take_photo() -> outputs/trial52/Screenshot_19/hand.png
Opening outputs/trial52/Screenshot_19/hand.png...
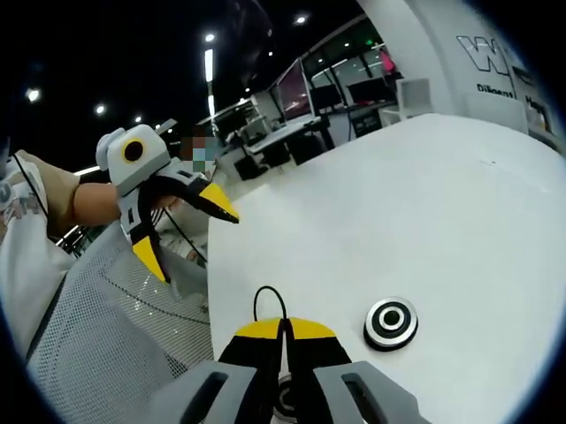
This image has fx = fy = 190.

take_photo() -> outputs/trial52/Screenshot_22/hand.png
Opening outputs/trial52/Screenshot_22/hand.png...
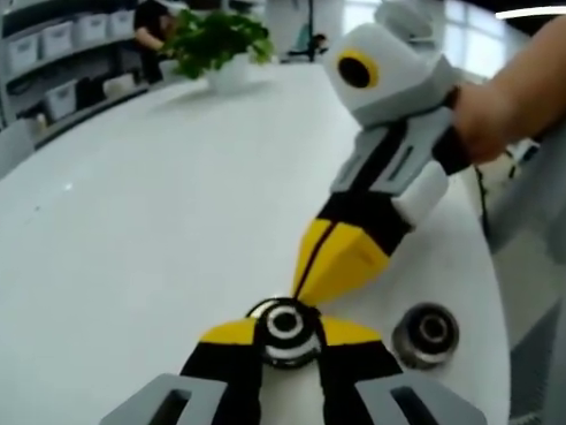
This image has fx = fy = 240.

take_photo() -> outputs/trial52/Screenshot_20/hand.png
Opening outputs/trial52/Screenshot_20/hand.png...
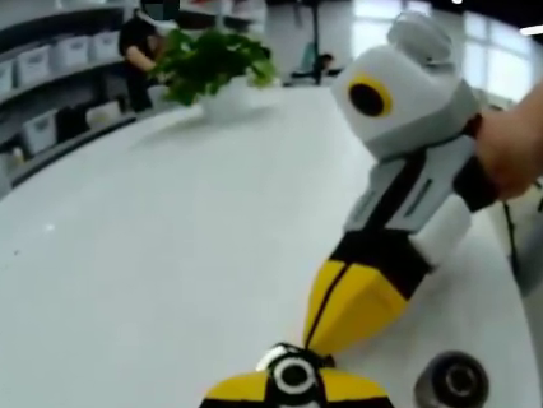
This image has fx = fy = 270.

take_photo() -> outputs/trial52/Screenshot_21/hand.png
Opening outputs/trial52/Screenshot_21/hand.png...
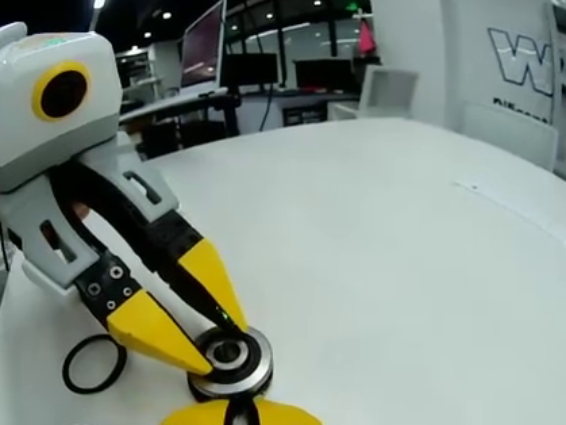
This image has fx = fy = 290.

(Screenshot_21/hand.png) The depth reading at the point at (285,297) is one hundred seventy-seven millimetres.
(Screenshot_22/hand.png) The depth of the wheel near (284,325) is one hundred twenty-three millimetres.
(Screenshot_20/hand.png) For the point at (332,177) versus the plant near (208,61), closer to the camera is the point at (332,177).
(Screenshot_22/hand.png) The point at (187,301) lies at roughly one hundred fifty-four millimetres from the camera.
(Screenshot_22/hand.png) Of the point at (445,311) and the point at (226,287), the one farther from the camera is the point at (226,287).
